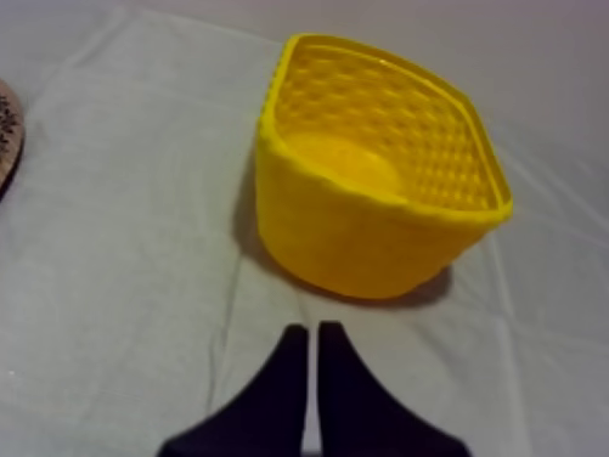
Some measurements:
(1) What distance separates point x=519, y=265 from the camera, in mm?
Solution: ~423 mm.
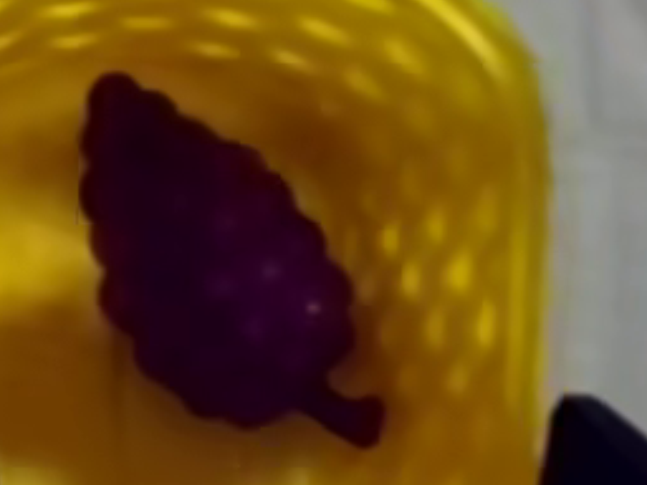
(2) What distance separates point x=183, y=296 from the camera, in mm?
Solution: ~260 mm.
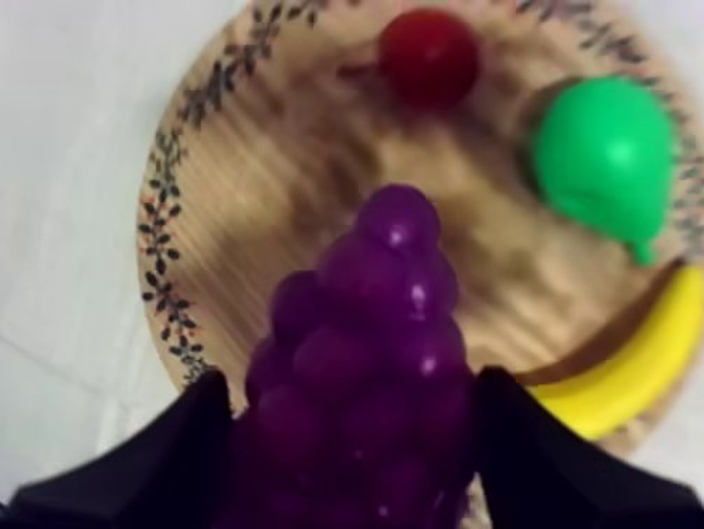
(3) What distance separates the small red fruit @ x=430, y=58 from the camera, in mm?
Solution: ~213 mm.
